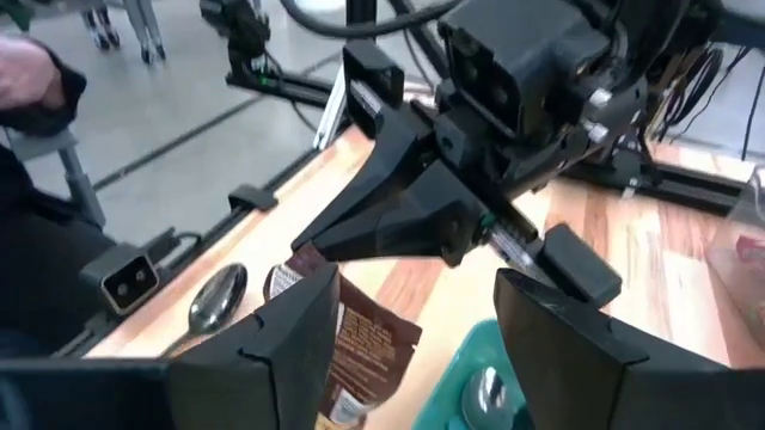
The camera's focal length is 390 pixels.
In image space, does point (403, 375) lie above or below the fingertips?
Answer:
Point (403, 375) appears below the fingertips in the picture.
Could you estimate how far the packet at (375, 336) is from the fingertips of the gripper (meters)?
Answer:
About 0.057 meters from the packet at (375, 336).
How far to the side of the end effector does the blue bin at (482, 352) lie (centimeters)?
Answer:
6.8 centimeters to the right, approximately.
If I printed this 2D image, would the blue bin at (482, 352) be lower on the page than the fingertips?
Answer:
Yes.
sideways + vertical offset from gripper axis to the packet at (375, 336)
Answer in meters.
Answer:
It's 0.013 meters to the left and 0.044 meters down in the gripper's frame.
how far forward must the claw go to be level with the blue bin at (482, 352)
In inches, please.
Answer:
Approx. 6.1 inches.
